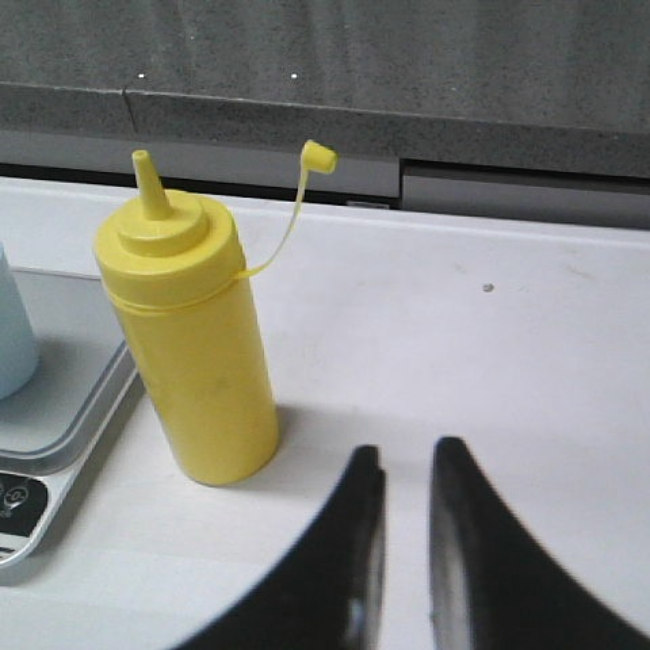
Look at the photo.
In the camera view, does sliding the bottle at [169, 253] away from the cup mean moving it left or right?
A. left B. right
B.
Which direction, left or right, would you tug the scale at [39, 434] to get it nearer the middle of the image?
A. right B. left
A.
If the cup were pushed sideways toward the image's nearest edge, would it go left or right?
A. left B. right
A.
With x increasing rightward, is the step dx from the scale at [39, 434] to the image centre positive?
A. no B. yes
B.
